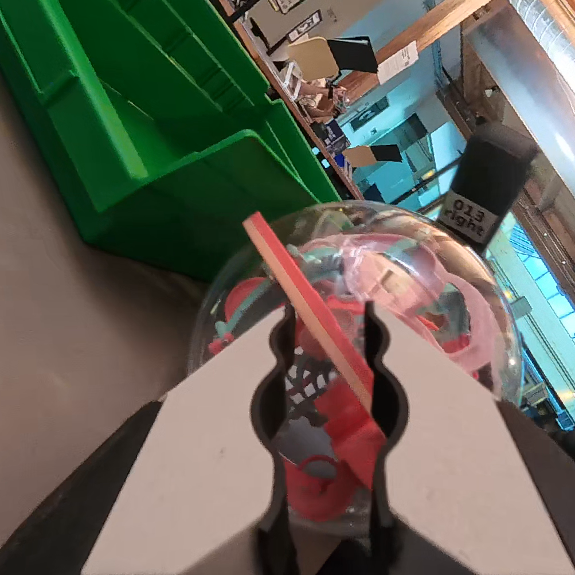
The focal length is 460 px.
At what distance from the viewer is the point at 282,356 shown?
115 mm

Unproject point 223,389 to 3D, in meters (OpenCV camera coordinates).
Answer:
(-0.013, 0.022, 0.096)

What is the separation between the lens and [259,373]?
10.0cm

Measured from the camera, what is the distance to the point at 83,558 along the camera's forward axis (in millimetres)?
63

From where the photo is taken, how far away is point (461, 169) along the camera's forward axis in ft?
1.030

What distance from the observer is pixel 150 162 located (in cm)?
39.0

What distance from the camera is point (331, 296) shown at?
163 mm

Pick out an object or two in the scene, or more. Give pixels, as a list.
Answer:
- green bin (91, 45)
- clear maze ball (437, 301)

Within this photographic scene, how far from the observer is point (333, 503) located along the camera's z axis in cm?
14.6

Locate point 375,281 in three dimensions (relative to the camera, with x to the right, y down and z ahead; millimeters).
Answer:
(33, 0, 166)

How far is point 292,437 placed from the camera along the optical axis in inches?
5.97
